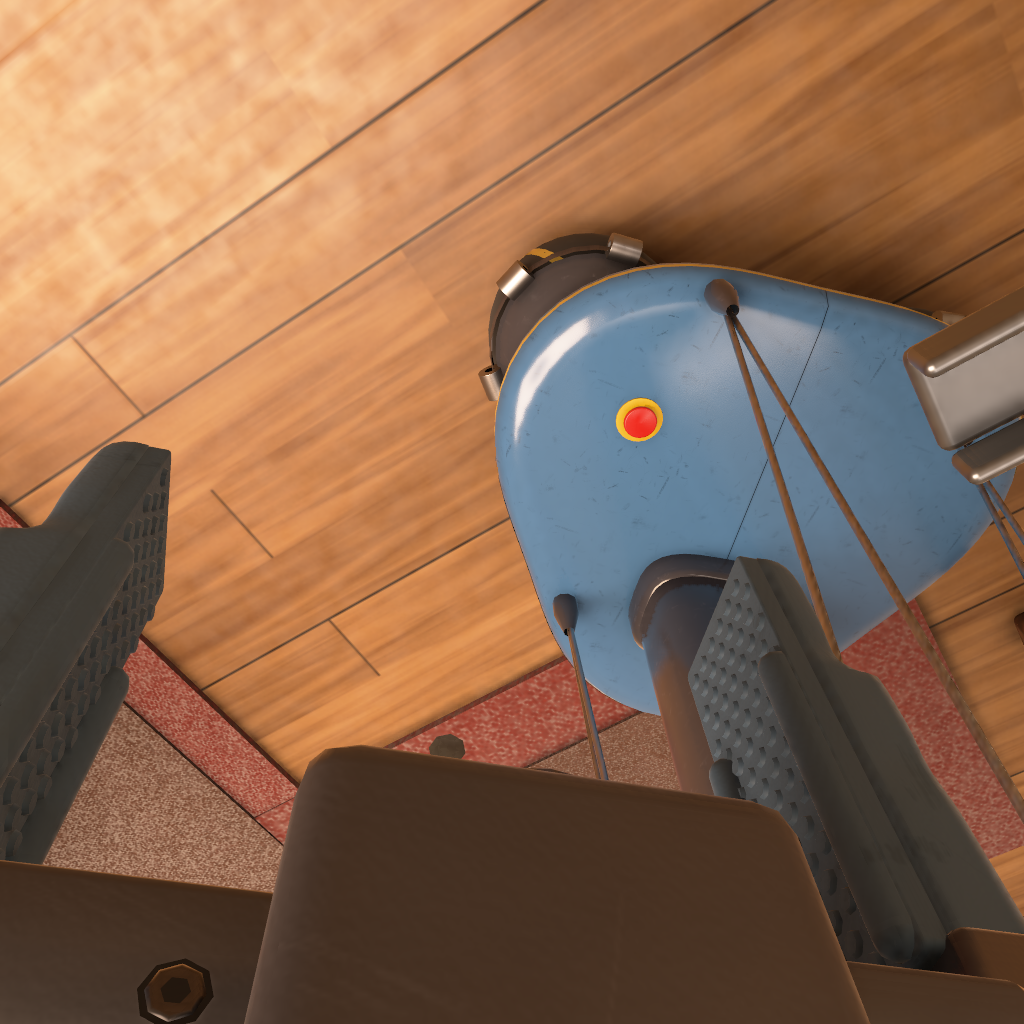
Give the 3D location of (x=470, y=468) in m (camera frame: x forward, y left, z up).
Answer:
(1.242, 0.057, 0.059)

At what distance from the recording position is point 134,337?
1.14m

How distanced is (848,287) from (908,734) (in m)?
1.12

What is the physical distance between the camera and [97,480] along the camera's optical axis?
13.0 cm

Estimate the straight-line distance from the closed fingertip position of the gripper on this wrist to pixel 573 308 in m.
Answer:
0.75

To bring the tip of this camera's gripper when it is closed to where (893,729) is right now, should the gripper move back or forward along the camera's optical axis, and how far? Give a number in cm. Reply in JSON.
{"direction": "back", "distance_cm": 3.5}

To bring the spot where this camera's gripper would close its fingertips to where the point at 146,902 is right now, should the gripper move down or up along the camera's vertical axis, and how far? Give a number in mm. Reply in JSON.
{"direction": "down", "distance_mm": 18}

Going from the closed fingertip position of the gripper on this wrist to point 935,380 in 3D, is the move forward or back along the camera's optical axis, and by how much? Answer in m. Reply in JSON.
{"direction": "forward", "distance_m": 0.191}

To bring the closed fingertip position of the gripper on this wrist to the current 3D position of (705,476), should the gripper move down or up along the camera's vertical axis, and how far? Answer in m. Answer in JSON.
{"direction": "up", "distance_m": 0.048}

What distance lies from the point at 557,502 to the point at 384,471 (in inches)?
14.04

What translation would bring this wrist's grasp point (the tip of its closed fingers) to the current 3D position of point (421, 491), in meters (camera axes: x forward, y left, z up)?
(1.099, 0.114, 0.039)

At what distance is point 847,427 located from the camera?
36.73 inches

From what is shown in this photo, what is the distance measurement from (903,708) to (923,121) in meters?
0.88

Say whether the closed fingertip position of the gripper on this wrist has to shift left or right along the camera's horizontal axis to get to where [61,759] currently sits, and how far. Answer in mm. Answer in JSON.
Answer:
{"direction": "left", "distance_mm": 46}

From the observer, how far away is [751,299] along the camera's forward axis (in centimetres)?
86.6

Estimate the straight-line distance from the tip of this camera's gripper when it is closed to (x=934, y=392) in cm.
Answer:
26.6

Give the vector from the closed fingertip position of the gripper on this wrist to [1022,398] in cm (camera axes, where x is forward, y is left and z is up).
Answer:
(19.6, -20.9, 5.5)

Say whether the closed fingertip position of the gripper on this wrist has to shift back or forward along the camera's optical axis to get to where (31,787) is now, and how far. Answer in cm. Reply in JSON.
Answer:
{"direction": "back", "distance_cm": 5.2}

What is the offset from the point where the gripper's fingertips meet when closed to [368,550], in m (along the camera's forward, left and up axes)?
(1.142, 0.194, -0.045)

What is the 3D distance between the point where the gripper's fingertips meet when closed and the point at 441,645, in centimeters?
124.9
